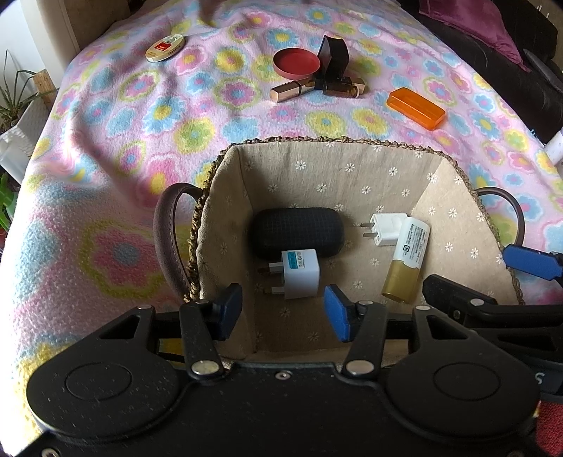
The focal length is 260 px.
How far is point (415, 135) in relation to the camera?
0.30m

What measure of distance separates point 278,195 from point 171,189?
0.395ft

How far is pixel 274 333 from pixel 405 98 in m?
0.36

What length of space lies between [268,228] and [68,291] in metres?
0.17

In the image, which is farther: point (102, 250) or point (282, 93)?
point (282, 93)

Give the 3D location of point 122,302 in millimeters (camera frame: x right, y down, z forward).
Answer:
(-97, 45, 135)

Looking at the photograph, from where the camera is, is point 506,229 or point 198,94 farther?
point 198,94

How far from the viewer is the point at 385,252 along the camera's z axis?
0.851 feet

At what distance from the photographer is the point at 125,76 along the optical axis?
0.32 metres

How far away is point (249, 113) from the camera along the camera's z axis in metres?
0.30

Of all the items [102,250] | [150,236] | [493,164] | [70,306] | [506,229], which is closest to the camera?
[70,306]

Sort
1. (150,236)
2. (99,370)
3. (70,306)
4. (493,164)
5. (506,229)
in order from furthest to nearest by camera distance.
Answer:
(493,164) → (506,229) → (150,236) → (70,306) → (99,370)

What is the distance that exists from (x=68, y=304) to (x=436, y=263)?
0.997 feet

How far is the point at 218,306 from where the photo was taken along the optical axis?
10.9 cm

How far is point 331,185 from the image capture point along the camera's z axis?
0.25 metres

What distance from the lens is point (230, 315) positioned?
4.50 inches

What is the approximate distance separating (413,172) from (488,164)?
191 millimetres

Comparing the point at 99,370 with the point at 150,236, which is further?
the point at 150,236

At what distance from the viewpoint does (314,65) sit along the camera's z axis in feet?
1.18

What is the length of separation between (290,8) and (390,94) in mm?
329

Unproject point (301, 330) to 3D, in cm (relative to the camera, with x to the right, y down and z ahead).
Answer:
(1.5, 8.6, 21.4)

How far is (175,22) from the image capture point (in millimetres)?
390

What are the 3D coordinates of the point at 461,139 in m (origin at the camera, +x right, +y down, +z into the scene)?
(0.269, -0.135, 0.318)
